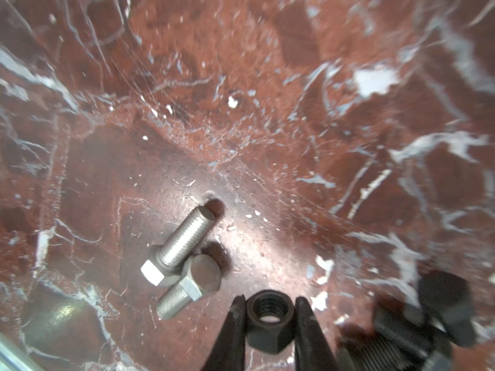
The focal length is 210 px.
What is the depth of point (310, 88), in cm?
11.5
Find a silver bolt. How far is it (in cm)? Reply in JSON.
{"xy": [198, 283], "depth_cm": 12.1}
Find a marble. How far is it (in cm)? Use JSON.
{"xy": [369, 126], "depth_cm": 11.2}
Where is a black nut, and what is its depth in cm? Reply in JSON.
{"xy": [270, 335], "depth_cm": 8.0}
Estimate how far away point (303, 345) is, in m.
0.069
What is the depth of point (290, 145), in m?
0.122
